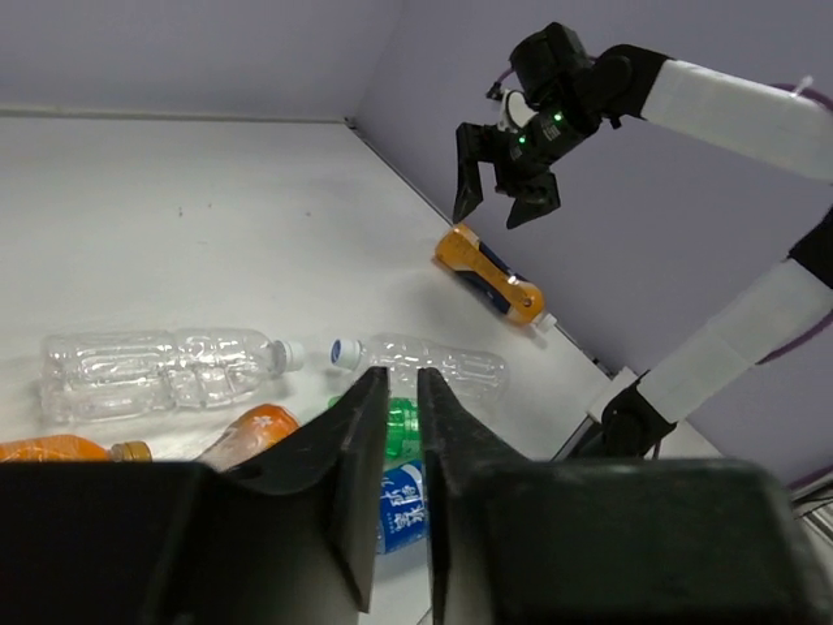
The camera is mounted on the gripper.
1. Do you know how far the fingertips are from the green bottle in centimeters? Reply in plain English.
The green bottle sits 34 cm from the gripper's fingertips.
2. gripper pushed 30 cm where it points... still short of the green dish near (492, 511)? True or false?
There isn't a green dish in this view.
